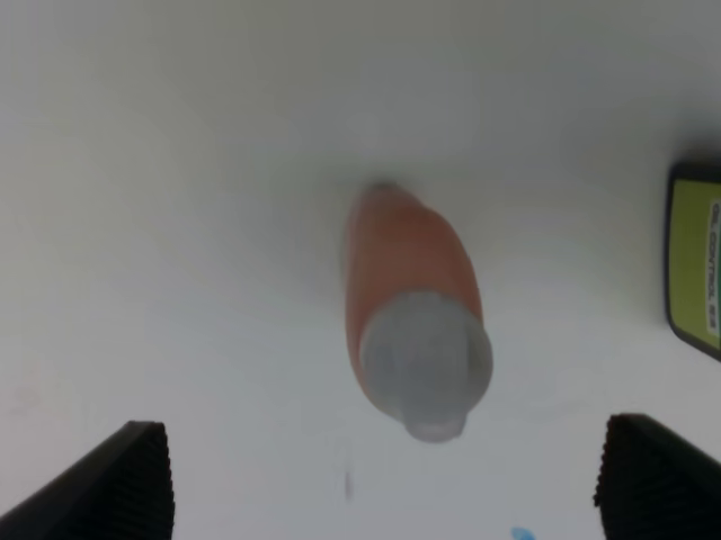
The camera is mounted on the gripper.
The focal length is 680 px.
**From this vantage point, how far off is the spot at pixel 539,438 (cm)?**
25.7

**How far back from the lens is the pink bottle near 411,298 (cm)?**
13.5

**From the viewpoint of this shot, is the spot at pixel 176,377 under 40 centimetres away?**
Yes

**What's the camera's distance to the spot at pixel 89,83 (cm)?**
22.5

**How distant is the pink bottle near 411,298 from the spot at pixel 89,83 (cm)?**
14.9

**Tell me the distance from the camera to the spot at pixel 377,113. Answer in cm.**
23.1

